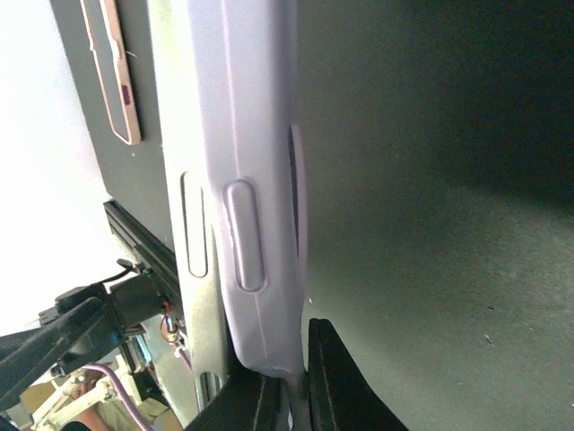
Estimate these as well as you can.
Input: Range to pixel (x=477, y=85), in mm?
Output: 104 mm
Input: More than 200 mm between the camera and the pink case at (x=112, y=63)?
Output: yes
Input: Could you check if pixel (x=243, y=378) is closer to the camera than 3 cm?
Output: no
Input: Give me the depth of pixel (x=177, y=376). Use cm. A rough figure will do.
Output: 68 cm
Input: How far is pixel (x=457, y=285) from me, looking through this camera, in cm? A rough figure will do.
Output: 13 cm
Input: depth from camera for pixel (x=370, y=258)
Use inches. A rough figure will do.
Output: 6 in
